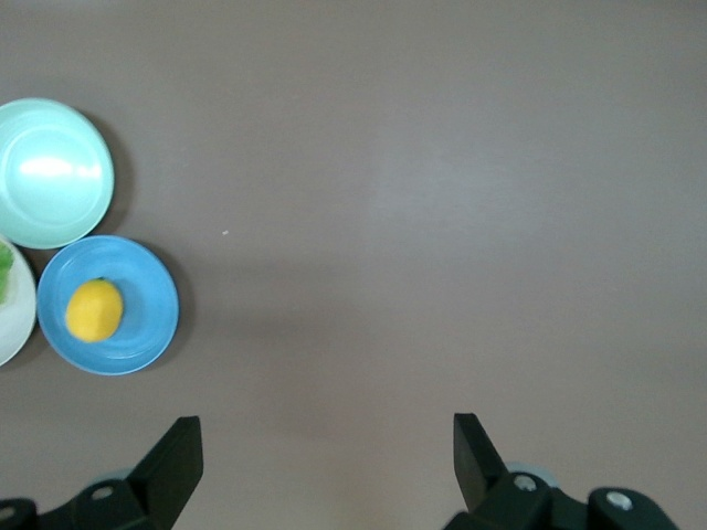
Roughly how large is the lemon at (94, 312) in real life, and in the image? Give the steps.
Physical span ≈ 8.5 cm
Edge pixels: (85, 340), (105, 279)
Span in pixels = √((105 - 85)² + (340 - 279)²) = 64 px
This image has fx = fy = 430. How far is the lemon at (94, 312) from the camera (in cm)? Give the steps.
Distance = focal length · physical span / span in pixels = 430 · 8.5 / 64 = 57.1 cm
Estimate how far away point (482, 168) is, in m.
0.588
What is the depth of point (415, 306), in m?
0.611
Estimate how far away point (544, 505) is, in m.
0.096
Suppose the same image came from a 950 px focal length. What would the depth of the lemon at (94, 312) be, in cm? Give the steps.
Distance = focal length · physical span / span in pixels = 950 · 8.5 / 64 = 126.2 cm
